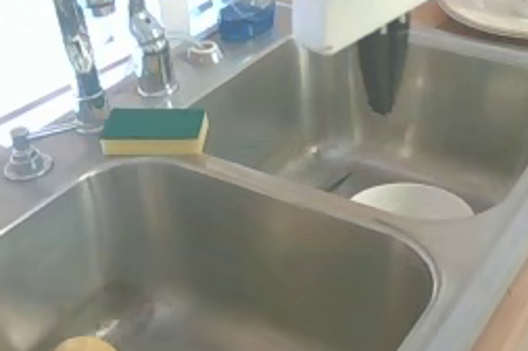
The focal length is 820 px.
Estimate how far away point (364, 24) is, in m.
0.69
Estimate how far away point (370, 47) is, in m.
0.73
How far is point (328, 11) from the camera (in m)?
0.65
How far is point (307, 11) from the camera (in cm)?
65.3
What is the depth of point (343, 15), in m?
0.66
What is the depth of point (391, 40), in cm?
73.8
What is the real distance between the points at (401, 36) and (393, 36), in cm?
1.3
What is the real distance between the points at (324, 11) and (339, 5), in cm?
1.7
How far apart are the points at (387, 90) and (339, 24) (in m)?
0.12
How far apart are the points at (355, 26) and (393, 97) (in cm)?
11.6
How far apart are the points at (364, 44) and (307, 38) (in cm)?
8.9
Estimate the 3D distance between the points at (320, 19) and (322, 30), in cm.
0.9
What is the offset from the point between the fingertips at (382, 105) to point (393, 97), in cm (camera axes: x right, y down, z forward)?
0.9, -0.7, -1.1
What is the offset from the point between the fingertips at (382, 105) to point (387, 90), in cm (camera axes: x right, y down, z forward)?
0.2, -1.2, -2.3
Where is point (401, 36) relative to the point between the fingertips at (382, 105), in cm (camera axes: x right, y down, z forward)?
1.3, -6.0, -3.9
